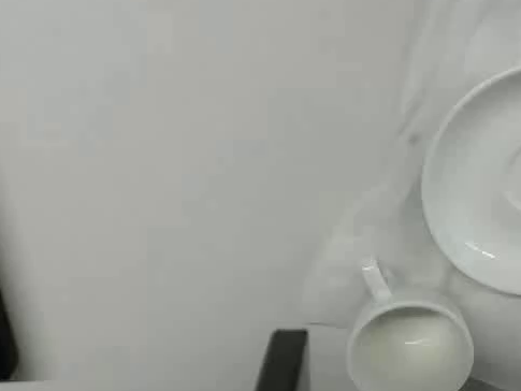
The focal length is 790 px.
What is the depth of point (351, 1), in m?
0.362
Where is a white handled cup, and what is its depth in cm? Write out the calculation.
Location: (410, 349)
Edges: (352, 327), (473, 349)
Apparent span = sqrt((473 - 352)**2 + (349 - 327)**2) = 123 px
True span ~ 6.1 cm
Depth = focal length * true span / apparent span = 790 * 6.1 / 123 = 39.2 cm
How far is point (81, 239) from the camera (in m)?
0.412
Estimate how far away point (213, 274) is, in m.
0.420
